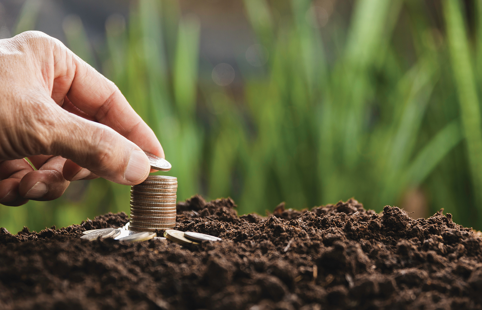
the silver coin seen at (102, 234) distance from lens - 23.1 centimeters
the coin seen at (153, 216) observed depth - 24.9 centimeters
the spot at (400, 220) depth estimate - 23.0 centimeters
